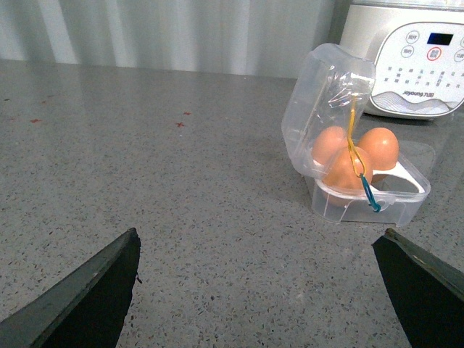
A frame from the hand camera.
Along the gripper's forward direction, how far do the fingertips have left to the egg at (379, 141)? No need to be exact. Say it as you would aloud.
One hundred eighty-six millimetres.
For alignment with the egg at (379, 141), would you move the gripper left or right?
Right.
